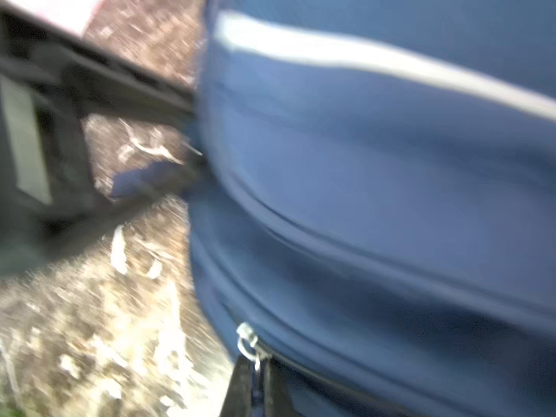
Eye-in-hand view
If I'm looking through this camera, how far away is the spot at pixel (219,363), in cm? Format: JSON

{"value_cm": 18.8}

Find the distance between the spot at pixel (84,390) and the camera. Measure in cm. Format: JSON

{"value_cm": 21.0}

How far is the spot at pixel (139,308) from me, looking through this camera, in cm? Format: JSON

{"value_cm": 21.8}

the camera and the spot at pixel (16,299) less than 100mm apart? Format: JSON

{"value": false}

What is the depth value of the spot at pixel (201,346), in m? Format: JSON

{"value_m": 0.195}

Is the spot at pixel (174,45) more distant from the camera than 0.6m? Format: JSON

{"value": false}

